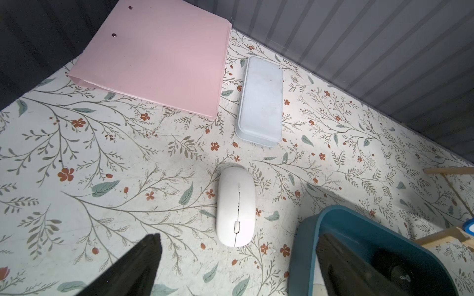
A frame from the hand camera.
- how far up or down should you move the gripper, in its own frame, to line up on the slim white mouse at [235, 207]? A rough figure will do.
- 0.09m down
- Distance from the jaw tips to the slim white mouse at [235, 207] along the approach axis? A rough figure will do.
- 0.12m
